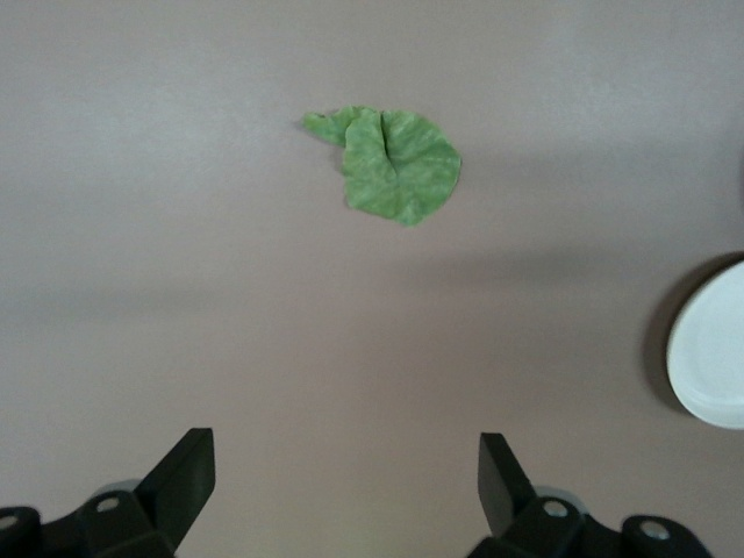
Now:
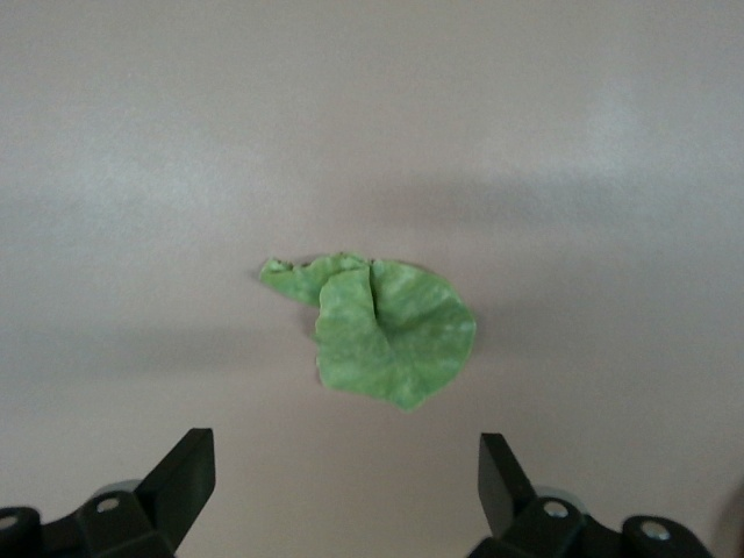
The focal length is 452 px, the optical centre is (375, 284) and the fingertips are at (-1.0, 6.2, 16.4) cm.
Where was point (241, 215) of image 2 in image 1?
[287, 81]
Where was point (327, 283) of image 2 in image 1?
[350, 125]
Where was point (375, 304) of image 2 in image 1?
[385, 142]
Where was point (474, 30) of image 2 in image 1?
out of view
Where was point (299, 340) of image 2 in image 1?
[331, 173]
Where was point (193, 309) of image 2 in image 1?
[255, 152]
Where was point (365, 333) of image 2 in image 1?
[378, 162]
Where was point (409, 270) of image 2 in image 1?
[410, 114]
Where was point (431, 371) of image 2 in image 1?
[427, 194]
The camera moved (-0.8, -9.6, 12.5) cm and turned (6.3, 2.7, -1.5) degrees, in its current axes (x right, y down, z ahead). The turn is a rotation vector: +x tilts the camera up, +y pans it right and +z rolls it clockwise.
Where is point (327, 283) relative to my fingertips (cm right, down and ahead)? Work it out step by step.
Match in image 1: (350, 125)
Lens distortion: small
With the camera's turn undone = (350, 125) rotated by (-6.3, -2.7, 1.5) degrees = (333, 178)
Shift in y = 178 − 283 = -105 px
Pixels from centre = 178 − 284 = -106 px
Depth = (focal length × move down − pixels from centre × move ahead) ÷ shift = (452 × (-9.6) − (-106) × 12.5) ÷ (-105) = (-4339.2 − (-1325)) ÷ (-105) = -3014.2 ÷ (-105) = 28.7 cm
Right of the camera = (x − centre x) × depth ÷ focal length = (327 − 375) × 28.7 ÷ 452 = -3.0 cm
Down from the camera = (y − centre y) × depth ÷ focal length = (283 − 284) × 28.7 ÷ 452 = -0.1 cm
Offset = (right, down, depth) − fingertips = (-3.0, -0.1, 28.7) − (-1.0, 6.2, 16.4) = (-2.0, -6.3, 12.3) cm
Would the fingertips close on that exact spot? no
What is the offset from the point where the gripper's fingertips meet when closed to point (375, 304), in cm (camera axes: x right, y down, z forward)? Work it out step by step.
Match in image 1: (385, 142)
Lens distortion: small
With the camera's turn undone = (385, 142) rotated by (-6.3, -2.7, 1.5) degrees = (367, 195)
Shift in y = 195 − 304 = -109 px
Pixels from centre = 195 − 284 = -89 px
Depth = (focal length × move down − pixels from centre × move ahead) ÷ shift = (452 × (-9.6) − (-89) × 12.5) ÷ (-109) = (-4339.2 − (-1112.5)) ÷ (-109) = -3226.7 ÷ (-109) = 29.6 cm
Right of the camera = (x − centre x) × depth ÷ focal length = (375 − 375) × 29.6 ÷ 452 = 0.0 cm
Down from the camera = (y − centre y) × depth ÷ focal length = (304 − 284) × 29.6 ÷ 452 = 1.3 cm
Offset = (right, down, depth) − fingertips = (0.0, 1.3, 29.6) − (-1.0, 6.2, 16.4) = (1.0, -4.9, 13.2) cm
Would the fingertips close on that exact spot? no
